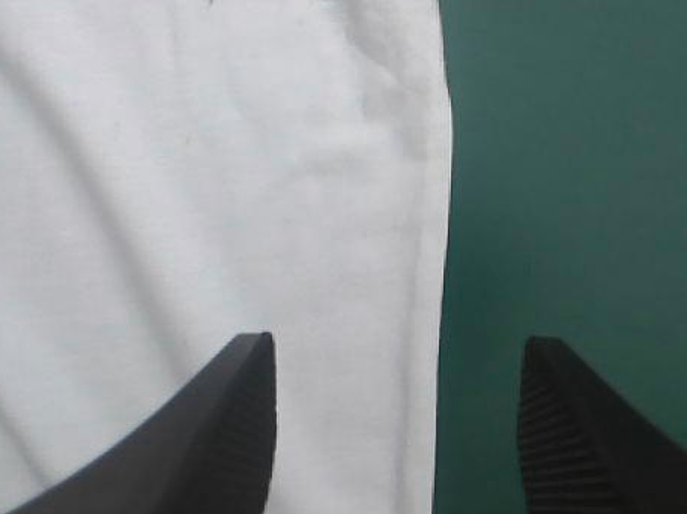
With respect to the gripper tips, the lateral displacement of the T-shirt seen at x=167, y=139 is 7.9cm to the left.
